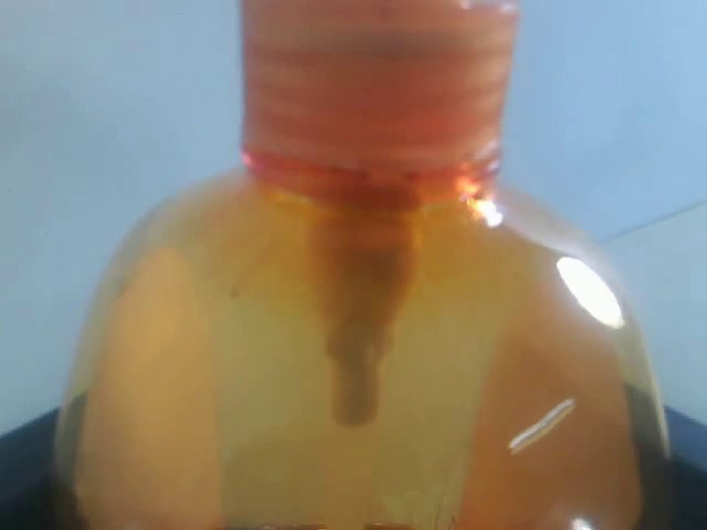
the surface at [577, 72] depth value	67.6 cm
distance from camera to the surface at [695, 298]	73.7 cm
the surface at [534, 23] camera depth	61.0 cm
